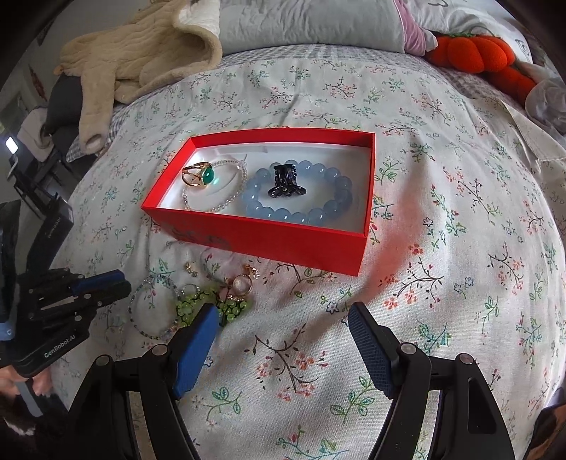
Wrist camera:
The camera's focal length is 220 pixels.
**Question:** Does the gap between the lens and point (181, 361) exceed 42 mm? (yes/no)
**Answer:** Yes

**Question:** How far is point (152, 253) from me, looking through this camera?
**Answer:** It's roughly 19.3 cm from the lens.

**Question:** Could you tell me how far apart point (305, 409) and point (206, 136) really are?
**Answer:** Straight line: 24.1 cm.

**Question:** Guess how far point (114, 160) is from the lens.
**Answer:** Roughly 33.2 cm.

